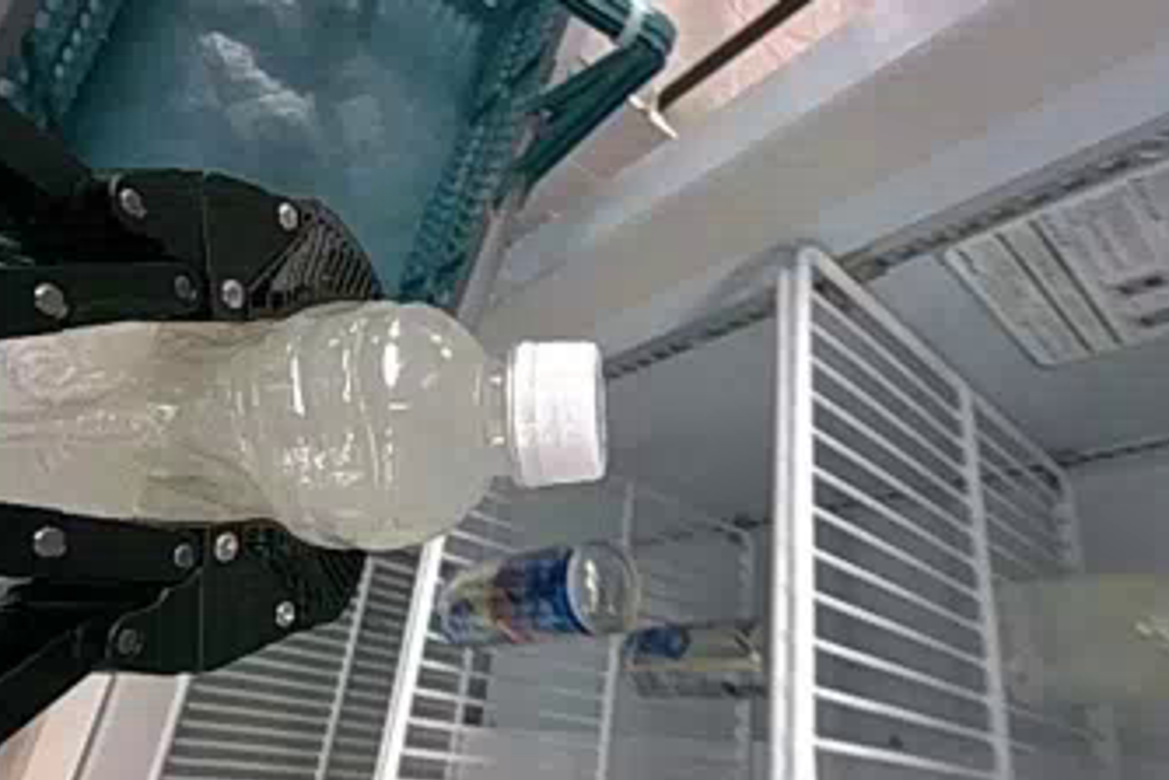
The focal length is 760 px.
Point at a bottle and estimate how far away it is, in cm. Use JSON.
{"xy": [337, 421], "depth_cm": 14.1}
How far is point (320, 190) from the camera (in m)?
0.35
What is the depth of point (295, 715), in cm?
78.7
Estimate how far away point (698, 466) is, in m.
0.60
